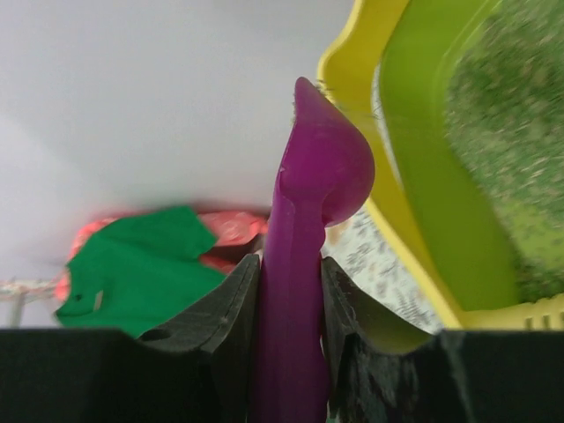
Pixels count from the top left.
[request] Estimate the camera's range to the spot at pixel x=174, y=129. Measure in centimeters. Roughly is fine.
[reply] Approximately 66 centimeters.
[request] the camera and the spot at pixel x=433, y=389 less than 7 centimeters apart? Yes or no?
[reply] Yes.
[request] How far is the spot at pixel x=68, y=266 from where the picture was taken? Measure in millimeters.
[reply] Approximately 823 millimeters.
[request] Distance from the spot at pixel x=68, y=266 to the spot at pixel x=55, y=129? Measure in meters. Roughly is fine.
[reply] Approximately 0.34 meters.
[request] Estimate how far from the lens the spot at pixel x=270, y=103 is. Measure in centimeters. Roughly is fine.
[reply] Approximately 65 centimeters.
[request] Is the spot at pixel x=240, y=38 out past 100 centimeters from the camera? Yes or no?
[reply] No.
